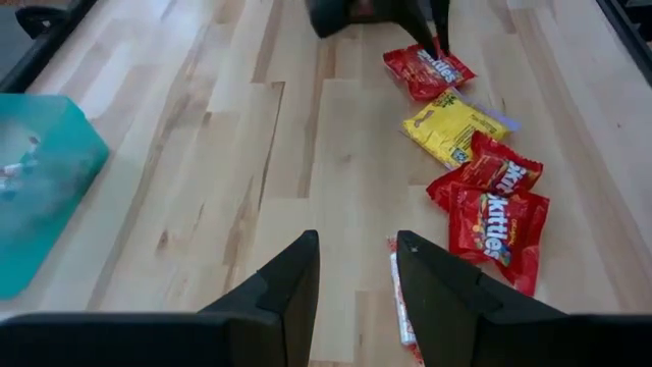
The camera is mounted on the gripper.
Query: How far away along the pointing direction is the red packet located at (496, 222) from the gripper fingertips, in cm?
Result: approx. 12.0 cm
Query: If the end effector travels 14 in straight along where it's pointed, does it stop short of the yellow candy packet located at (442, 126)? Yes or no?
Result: no
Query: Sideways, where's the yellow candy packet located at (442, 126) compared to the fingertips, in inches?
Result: 3.6 in right
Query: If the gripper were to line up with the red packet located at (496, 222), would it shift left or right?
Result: right
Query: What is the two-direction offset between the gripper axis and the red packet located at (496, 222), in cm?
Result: 11.2 cm right and 5.1 cm down
